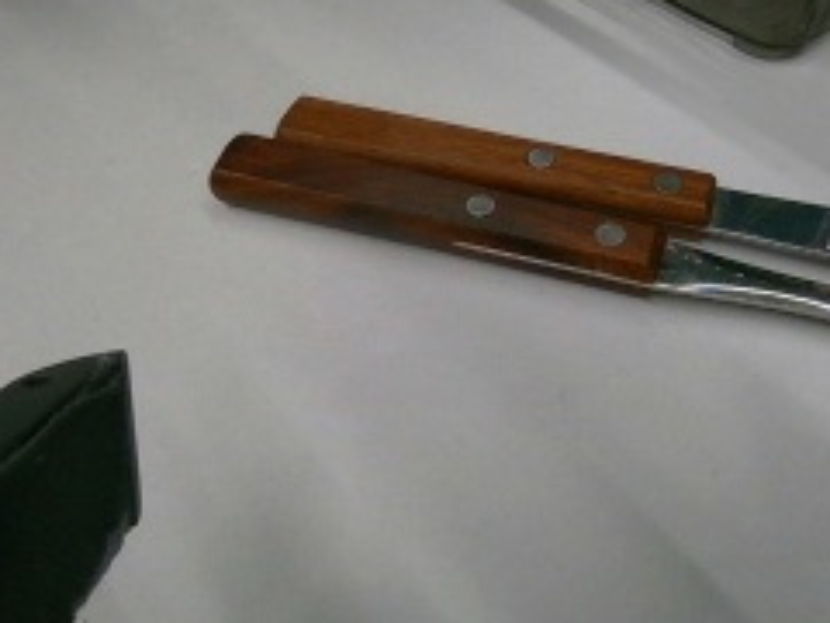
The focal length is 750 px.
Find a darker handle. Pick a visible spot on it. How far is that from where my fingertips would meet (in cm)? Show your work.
Where the fingertips would meet: at (476, 380), depth ≈ 11.2 cm
Darker handle: at (312, 185), depth ≈ 15.9 cm
Ahead = object depth − fingertip depth = 15.9 − 11.2 = 4.7 cm
Right of the fingertips ≈ -3.1 cm
Down from the fingertips ≈ -3.8 cm
Straight-line distance = √(ahead² + right² + down²) = √(4.7² + (-3.1)² + (-3.8)²) = 6.8 cm
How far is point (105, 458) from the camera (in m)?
0.072
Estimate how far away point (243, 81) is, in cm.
19.9
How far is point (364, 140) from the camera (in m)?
0.166
